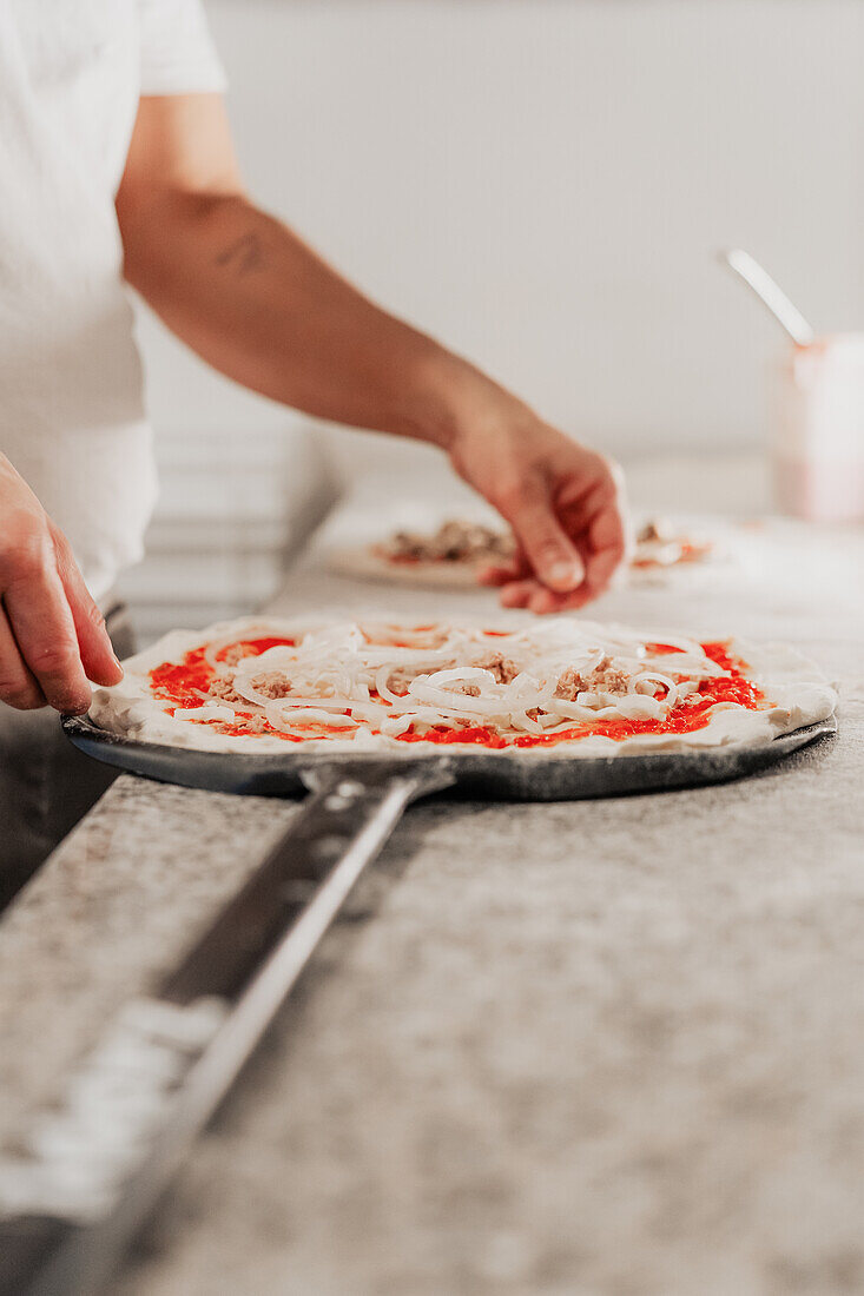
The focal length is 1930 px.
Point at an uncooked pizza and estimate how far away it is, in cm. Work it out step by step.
Location: (460, 689)
Endpoints: (96, 689), (833, 695)
Span in the image = √((833 - 96)² + (695 - 689)²) = 737 px
Physical span ≈ 32.0 cm
Distance = focal length × physical span / span in the image = 1930 × 32.0 / 737 = 83.8 cm
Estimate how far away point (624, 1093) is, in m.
0.578
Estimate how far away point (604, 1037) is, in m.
0.602
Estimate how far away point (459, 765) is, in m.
0.739
